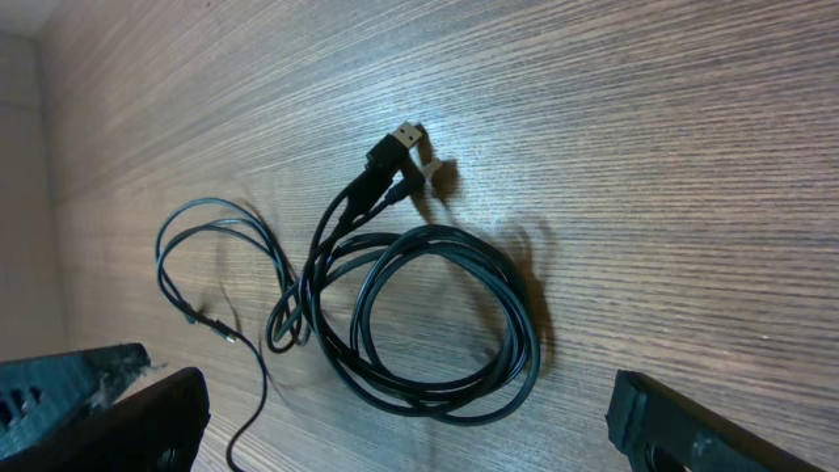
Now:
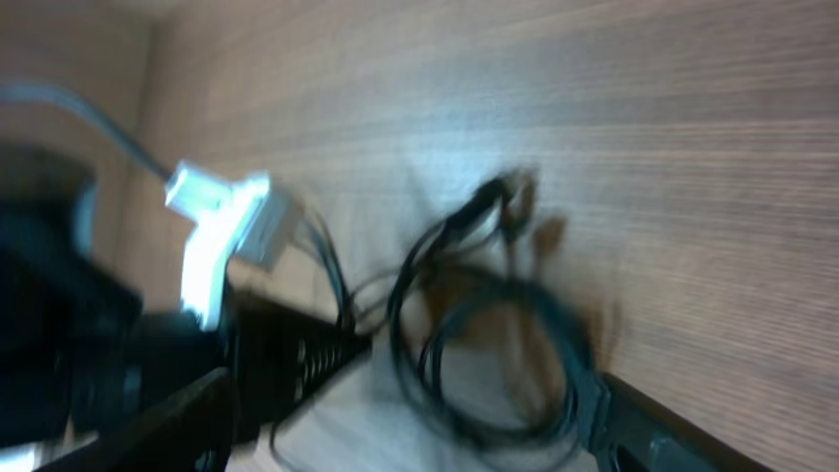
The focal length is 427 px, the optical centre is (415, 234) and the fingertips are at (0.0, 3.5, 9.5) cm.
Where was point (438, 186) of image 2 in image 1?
[342, 133]
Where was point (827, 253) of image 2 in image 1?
[710, 98]
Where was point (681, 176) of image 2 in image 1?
[563, 56]
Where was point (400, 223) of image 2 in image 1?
[317, 182]
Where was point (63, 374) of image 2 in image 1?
out of view
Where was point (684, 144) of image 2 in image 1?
[560, 21]
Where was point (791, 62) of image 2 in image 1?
out of view
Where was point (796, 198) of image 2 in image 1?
[674, 48]
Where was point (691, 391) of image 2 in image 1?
[612, 274]
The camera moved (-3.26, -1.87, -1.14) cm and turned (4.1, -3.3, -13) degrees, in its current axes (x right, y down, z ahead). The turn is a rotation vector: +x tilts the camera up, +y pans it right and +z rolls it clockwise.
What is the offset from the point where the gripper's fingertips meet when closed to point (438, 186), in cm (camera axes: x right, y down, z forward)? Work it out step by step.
In image 1: (342, 133)
Lens distortion: small
Corrected for the turn = (342, 133) rotated by (-4.1, 3.3, 13) degrees = (388, 154)
Shift in x = 388 - 438 = -50 px
Pixels from centre = 388 - 415 = -27 px
Depth = (focal length * move right - pixels from centre * move ahead) / shift = (427 * (-3.26) - (-27) * (-1.14)) / (-50) = (-1392.02 - 30.78) / (-50) = -1422.8 / (-50) = 28.5 cm
Right of the camera = (x - centre x) * depth / focal length = (438 - 415) * 28.5 / 427 = 1.5 cm
Down from the camera = (y - centre y) * depth / focal length = (186 - 234) * 28.5 / 427 = -3.2 cm
From the fingertips = (right, down, depth) - fingertips = (1.5, -3.2, 28.5) - (0.0, 3.5, 9.5) = (1.5, -6.7, 19.0) cm
Would closing now pinch that exact spot? no
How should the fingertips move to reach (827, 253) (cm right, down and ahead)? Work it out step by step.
In image 1: (710, 98)
Lens distortion: small
Corrected for the turn = (710, 98) rotated by (-4.1, 3.3, 13) degrees = (764, 200)
Shift in x = 764 - 827 = -63 px
Pixels from centre = 764 - 415 = 349 px
Depth = (focal length * move right - pixels from centre * move ahead) / shift = (427 * (-3.26) - 349 * (-1.14)) / (-63) = (-1392.02 - (-397.86)) / (-63) = -994.16 / (-63) = 15.8 cm
Right of the camera: about 15.5 cm
Down from the camera: about 0.7 cm
From the fingertips = (right, down, depth) - fingertips = (15.5, 0.7, 15.8) - (0.0, 3.5, 9.5) = (15.5, -2.8, 6.3) cm
Would closing now pinch that exact spot? no
